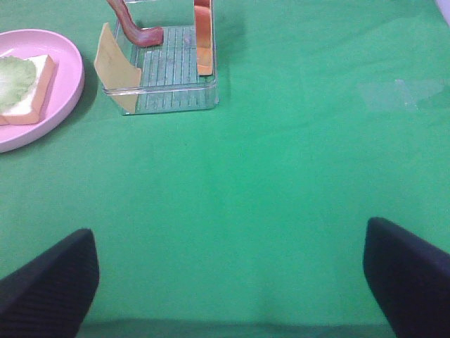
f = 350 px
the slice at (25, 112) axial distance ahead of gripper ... 31.4 centimeters
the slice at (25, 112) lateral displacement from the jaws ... 22.9 centimeters left
